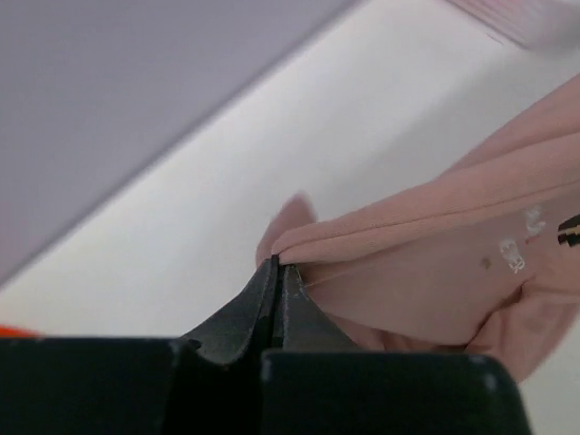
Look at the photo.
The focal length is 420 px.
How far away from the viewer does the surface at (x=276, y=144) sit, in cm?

48.6

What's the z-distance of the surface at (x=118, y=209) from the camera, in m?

0.476

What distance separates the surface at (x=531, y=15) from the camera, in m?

0.450

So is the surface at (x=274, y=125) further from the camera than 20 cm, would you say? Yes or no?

Yes

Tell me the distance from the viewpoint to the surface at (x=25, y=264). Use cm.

45.9

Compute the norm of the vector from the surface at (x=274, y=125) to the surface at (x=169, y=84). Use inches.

5.0

